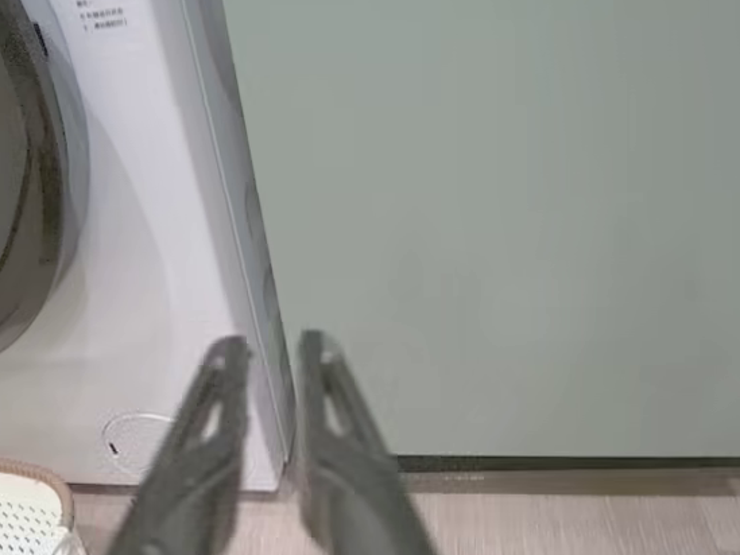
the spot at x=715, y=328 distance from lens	52 cm
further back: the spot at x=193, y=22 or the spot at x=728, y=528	the spot at x=728, y=528
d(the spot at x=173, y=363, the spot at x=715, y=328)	42 cm
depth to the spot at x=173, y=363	55 cm
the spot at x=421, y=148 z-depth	43 cm
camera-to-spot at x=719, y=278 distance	50 cm
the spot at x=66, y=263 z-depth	46 cm
